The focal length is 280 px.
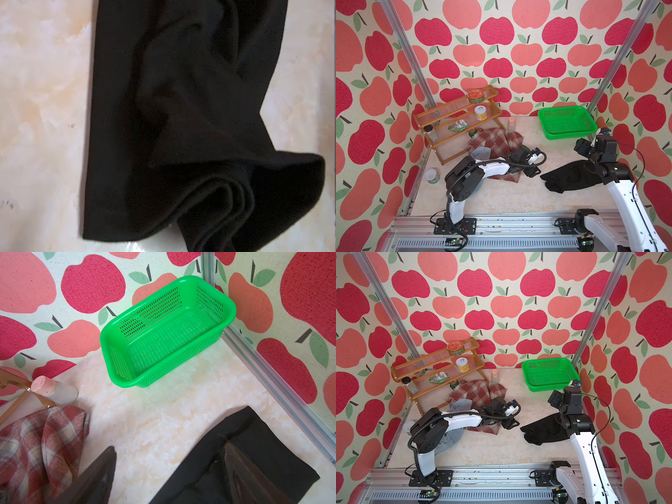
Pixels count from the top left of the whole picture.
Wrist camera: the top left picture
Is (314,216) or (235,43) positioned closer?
(235,43)

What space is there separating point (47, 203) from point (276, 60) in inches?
8.51

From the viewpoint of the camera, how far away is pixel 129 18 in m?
0.223

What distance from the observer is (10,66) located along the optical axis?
6.49 inches

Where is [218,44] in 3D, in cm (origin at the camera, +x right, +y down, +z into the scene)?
(3.6, -6.0, 24.8)

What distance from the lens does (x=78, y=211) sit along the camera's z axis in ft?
0.535

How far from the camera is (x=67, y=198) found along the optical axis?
6.35 inches

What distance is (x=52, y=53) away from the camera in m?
0.186

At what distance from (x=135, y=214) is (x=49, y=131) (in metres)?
0.072

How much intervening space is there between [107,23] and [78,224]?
0.139 metres

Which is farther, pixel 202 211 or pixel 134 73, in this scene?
pixel 134 73

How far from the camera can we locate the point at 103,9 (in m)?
0.216

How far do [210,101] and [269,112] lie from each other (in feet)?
0.302

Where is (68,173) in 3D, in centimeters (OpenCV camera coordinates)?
(-6.0, 2.7, 16.7)

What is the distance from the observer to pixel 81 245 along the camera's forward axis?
15.8cm

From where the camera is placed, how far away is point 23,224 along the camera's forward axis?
14.2cm

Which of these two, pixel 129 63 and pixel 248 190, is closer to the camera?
pixel 248 190
